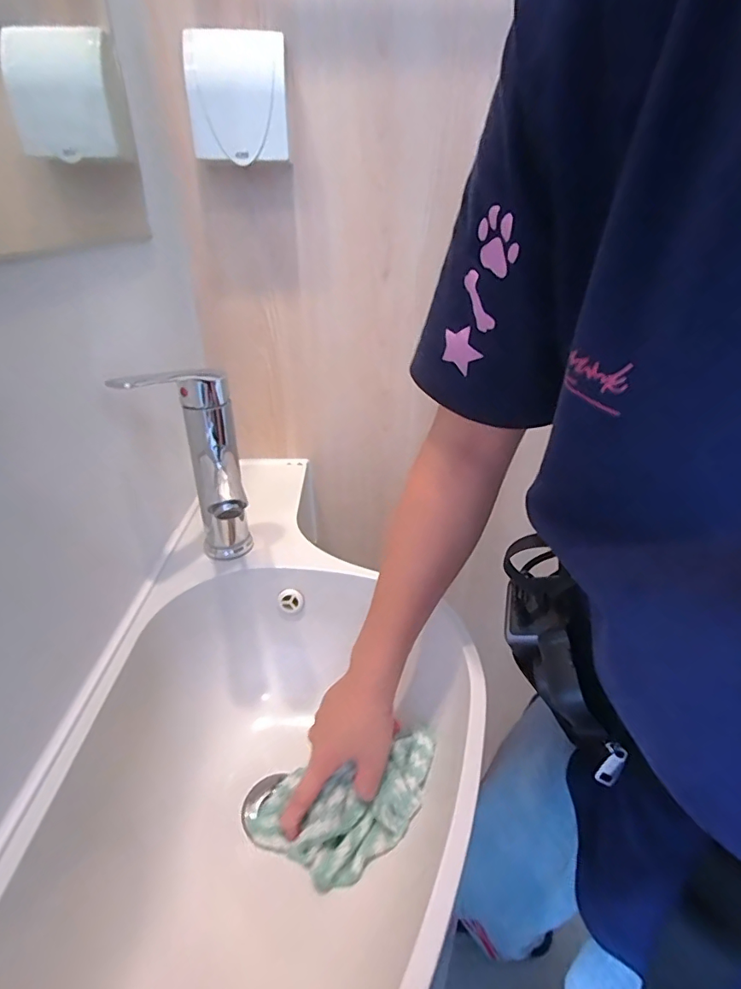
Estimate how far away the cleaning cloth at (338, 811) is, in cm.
39.9
